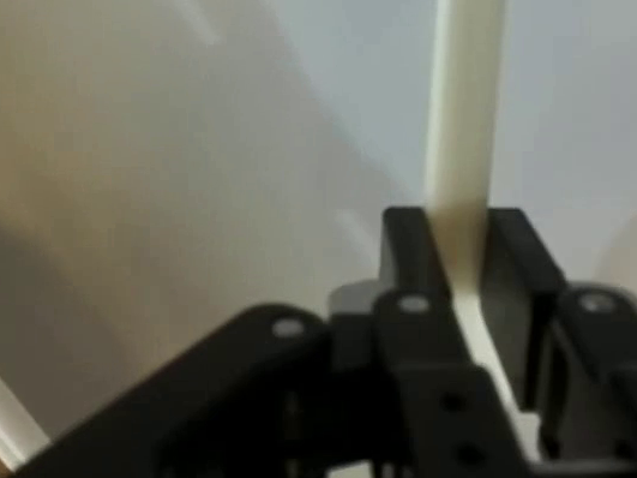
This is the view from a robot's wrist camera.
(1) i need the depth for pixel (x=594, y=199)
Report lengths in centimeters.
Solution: 23.1 centimeters.
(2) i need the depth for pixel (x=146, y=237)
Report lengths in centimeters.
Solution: 22.0 centimeters.
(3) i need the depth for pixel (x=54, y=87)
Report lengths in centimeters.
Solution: 20.7 centimeters.
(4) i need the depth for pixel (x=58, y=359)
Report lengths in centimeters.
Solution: 22.6 centimeters.
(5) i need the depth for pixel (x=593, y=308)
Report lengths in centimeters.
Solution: 12.9 centimeters.
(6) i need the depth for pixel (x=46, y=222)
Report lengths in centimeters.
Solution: 21.6 centimeters.
